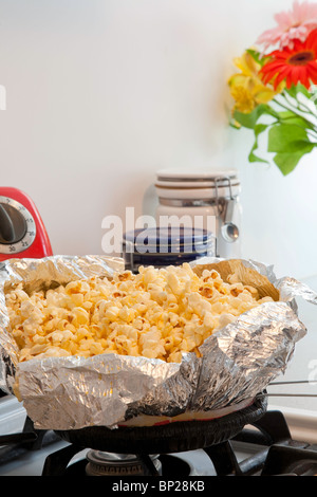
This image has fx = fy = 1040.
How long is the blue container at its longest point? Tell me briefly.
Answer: 10.8 centimetres end to end.
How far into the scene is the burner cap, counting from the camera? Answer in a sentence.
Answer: It's about 90.7 centimetres away.
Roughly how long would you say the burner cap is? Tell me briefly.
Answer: About 6.3 centimetres.
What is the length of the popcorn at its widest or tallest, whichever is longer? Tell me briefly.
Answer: Looks like 22.3 centimetres.
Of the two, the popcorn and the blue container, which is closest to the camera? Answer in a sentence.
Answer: That's the popcorn.
